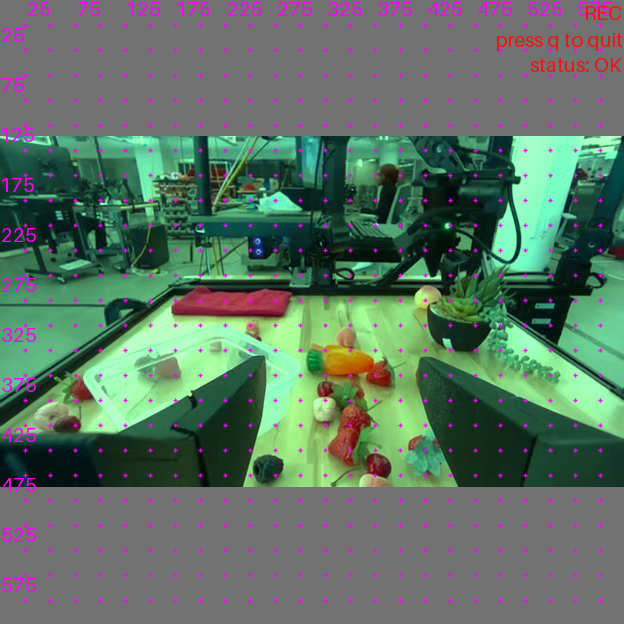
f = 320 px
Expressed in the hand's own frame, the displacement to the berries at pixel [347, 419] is 0.9 in right, 5.9 in down and 6.4 in forward.
